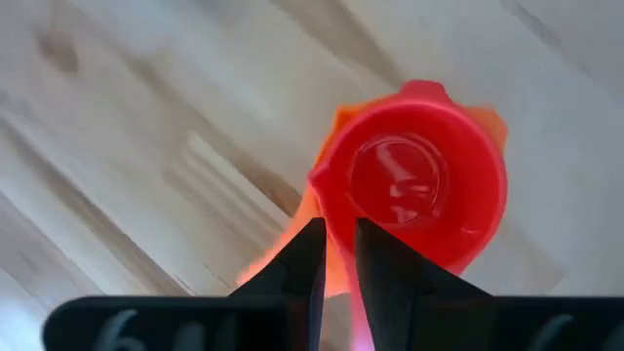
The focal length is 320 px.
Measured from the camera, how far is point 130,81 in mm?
211

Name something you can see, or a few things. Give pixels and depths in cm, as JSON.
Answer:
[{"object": "red measuring cup", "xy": [419, 180], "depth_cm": 16.2}]

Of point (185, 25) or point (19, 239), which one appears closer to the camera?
point (185, 25)

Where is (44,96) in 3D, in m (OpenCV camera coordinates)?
(-0.190, -0.058, 0.220)

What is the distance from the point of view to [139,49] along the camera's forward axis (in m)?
0.209

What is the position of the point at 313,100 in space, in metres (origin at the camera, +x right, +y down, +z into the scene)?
(0.000, -0.048, 0.196)

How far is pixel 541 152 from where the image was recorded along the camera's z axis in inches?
7.14

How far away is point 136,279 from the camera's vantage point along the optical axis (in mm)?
219

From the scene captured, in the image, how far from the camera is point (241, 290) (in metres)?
0.061

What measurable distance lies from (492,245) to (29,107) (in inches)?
12.74

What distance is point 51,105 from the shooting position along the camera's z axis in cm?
22.0

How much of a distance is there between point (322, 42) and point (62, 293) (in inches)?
10.02

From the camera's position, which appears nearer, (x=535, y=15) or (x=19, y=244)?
(x=535, y=15)

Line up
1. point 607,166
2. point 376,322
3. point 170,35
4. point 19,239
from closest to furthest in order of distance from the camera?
point 376,322
point 607,166
point 170,35
point 19,239

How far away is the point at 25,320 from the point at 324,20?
0.990 feet

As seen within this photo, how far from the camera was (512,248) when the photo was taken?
0.186 m

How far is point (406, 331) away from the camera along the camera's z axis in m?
0.064

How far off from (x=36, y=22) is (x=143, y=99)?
0.096 metres
